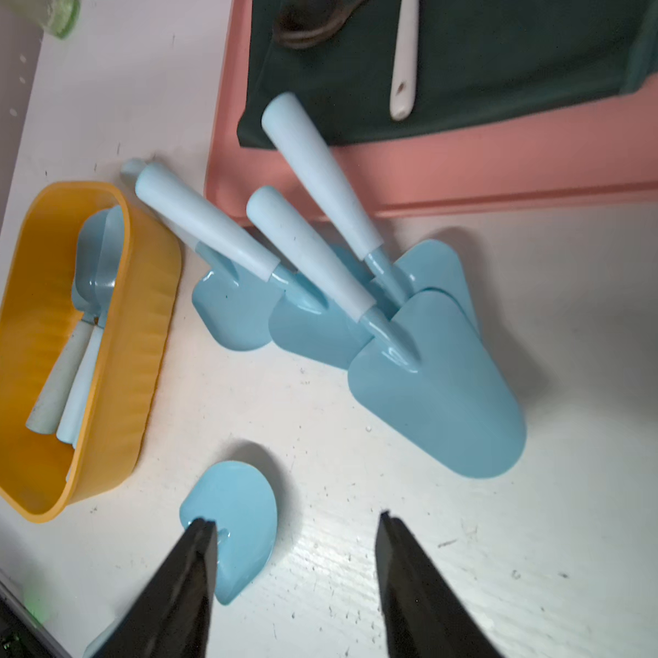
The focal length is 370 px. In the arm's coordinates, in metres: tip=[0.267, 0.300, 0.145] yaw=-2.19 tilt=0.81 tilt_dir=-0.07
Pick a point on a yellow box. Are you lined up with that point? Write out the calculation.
Yellow box: at (129, 352)
Spot straight below the gripper: (410, 465)
Error right in the image ≈ -0.193 m
Error up in the image ≈ 0.068 m
Image right, in the arm's axes = (cos(yaw), sin(yaw)) = (cos(-2.19), sin(-2.19)) = (-0.580, -0.814)
Image up, in the arm's axes = (-sin(yaw), cos(yaw)) = (0.814, -0.580)
Move = error right × image right + error up × image up = -0.193 × (-0.580, -0.814) + 0.068 × (0.814, -0.580) = (0.167, 0.118) m
New position = tip + move = (0.267, 0.300) + (0.167, 0.118) = (0.434, 0.418) m
Length of the move = √(0.167² + 0.118²) = 0.204 m
Lined up (within 0.02 m)? 0.204 ≥ 0.02, so no
